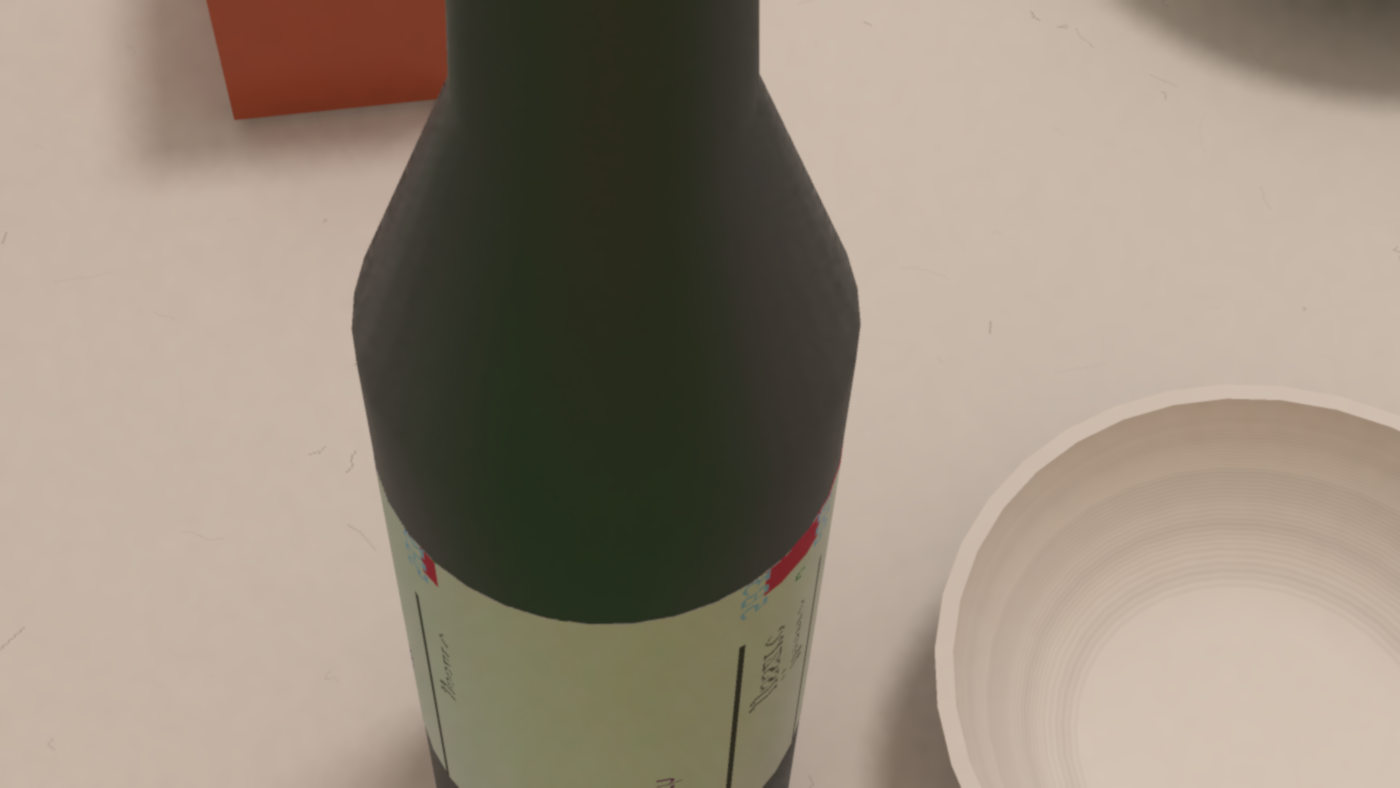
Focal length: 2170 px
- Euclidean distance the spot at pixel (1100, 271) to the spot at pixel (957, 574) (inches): 3.8
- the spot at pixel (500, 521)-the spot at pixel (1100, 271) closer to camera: spot at pixel (500, 521)
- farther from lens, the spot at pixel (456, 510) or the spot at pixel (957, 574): spot at pixel (957, 574)
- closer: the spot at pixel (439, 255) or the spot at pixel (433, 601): spot at pixel (439, 255)
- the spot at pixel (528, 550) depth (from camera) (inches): 9.7
